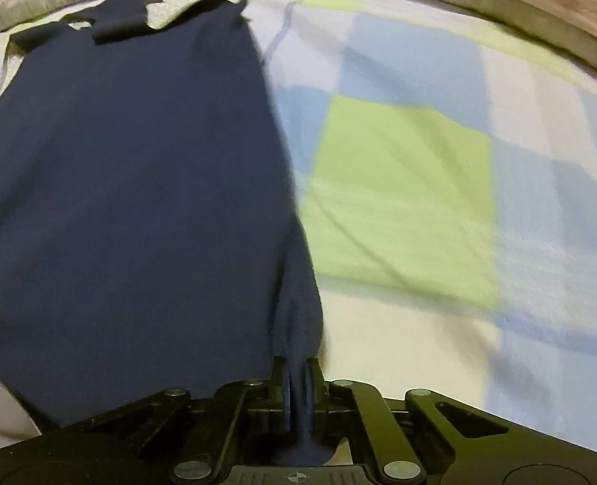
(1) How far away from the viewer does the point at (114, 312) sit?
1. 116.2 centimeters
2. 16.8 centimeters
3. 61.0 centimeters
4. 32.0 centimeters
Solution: 2
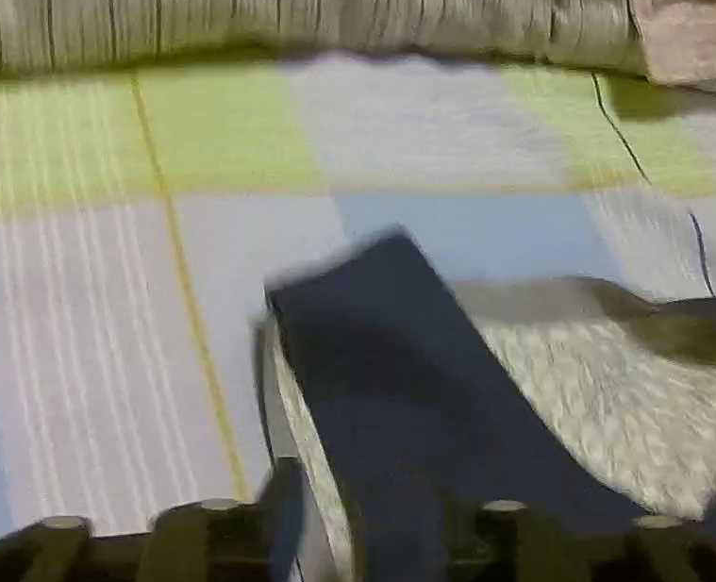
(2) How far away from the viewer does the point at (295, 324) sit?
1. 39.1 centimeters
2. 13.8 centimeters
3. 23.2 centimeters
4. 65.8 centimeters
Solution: 3
